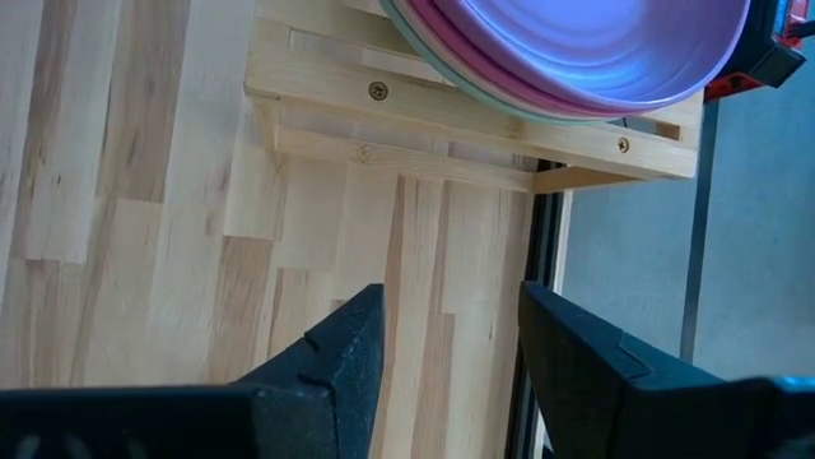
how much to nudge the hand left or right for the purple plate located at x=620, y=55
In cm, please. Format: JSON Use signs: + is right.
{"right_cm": 7.7}
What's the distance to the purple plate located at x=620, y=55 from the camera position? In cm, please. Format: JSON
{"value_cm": 17.4}
